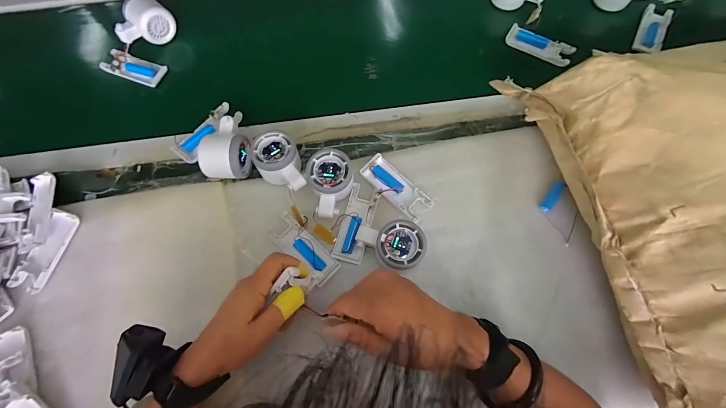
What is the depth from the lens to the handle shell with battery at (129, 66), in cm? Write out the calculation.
Edges: (101, 62), (160, 81)
Real span parallel to the image plane ≈ 10.0 cm
Apparent span = √((160 - 101)² + (81 - 62)²) = 62 px
Focal length ≈ 320 px
Distance from the camera = focal length × real span / apparent span = 320 × 10.0 / 62 = 51.6 cm
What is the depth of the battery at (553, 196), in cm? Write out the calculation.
Edges: (563, 181), (543, 211)
Real span parallel to the image plane ≈ 5.0 cm
Apparent span = √((563 - 543)² + (211 - 181)²) = 36 px
Distance from the camera = focal length × real span / apparent span = 320 × 5.0 / 36 = 44.4 cm
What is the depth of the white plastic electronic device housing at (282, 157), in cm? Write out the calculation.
Edges: (278, 131), (278, 185)
Real span parallel to the image plane ≈ 7.3 cm
Apparent span = 185 - 131 = 54 px
Distance from the camera = focal length × real span / apparent span = 320 × 7.3 / 54 = 43.3 cm
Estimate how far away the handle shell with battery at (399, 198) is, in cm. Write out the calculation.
Edges: (368, 161), (424, 211)
Real span parallel to the image plane ≈ 10.2 cm
Apparent span = √((424 - 368)² + (211 - 161)²) = 75 px
Distance from the camera = focal length × real span / apparent span = 320 × 10.2 / 75 = 43.5 cm
